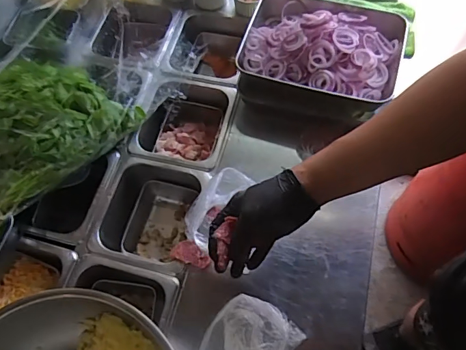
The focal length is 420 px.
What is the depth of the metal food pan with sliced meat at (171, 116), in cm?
77.0
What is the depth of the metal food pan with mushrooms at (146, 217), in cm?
70.8
